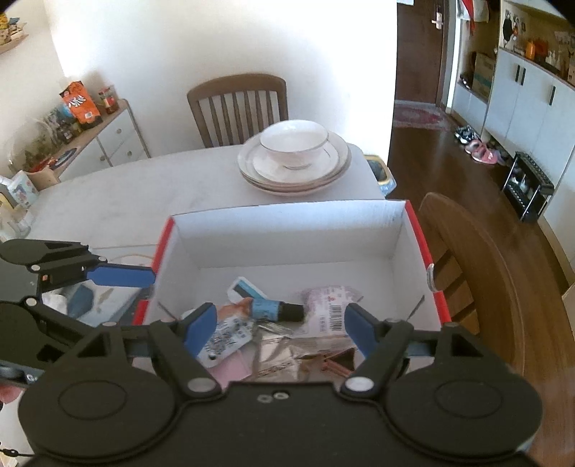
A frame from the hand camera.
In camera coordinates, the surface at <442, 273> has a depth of 41.8 cm.
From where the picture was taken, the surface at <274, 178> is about 43.1 cm away.
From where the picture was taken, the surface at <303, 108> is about 109.9 cm away.
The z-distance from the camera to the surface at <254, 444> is 3.8 cm.
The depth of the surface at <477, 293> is 31.3 cm.
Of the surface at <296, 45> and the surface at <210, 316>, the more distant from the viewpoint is the surface at <296, 45>.
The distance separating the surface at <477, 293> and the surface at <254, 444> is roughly 40.2 cm.
